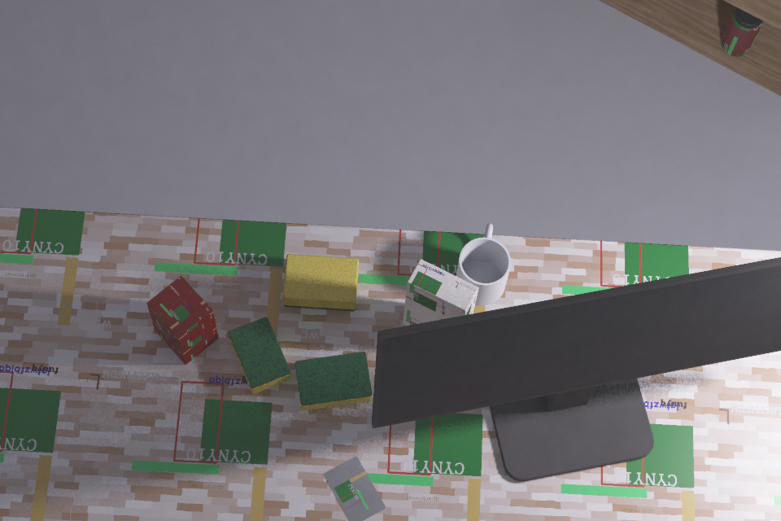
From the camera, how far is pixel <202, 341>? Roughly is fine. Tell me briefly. Roughly 2.3 m.
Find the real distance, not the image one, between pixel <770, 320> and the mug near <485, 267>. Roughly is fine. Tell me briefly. 0.5 m
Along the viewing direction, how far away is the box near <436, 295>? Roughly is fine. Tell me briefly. Somewhere near 2.2 m.
